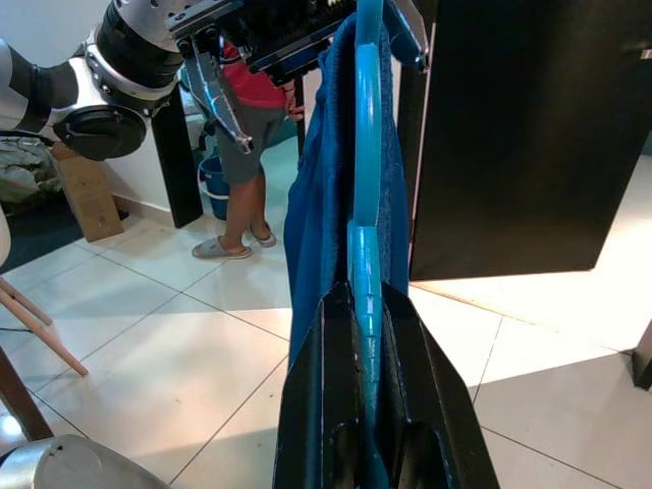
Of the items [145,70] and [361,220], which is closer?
[361,220]

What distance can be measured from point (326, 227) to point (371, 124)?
28 millimetres

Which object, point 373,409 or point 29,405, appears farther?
point 29,405

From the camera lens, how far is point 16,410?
2.909ft

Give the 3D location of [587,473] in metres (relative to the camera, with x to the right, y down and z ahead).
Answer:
(0.571, 0.513, 0.894)

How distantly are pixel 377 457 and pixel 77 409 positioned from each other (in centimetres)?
124.3

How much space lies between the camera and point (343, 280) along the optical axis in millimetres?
101

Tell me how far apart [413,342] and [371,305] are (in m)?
0.011

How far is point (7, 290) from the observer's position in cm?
121.5

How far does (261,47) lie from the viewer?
0.674 ft

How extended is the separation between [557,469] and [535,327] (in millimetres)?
392

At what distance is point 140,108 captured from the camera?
0.328 m

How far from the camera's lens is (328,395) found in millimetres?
64

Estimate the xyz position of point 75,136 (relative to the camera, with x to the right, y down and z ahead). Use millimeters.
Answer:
(-192, -79, 315)

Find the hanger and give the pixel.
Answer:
(367, 154)

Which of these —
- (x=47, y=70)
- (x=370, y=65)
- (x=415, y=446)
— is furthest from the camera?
(x=47, y=70)

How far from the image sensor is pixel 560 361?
109.4 centimetres

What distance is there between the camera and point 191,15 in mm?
209
